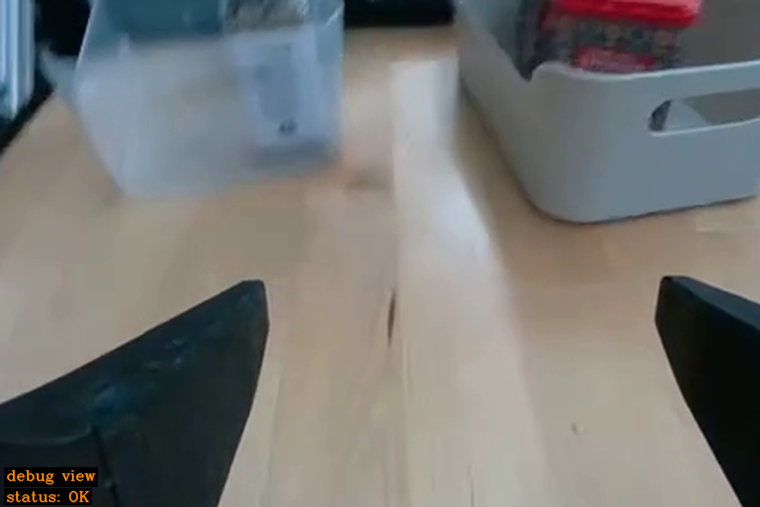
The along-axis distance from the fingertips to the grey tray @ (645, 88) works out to 14 cm.
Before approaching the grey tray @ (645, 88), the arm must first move 9 cm right and 2 cm up.
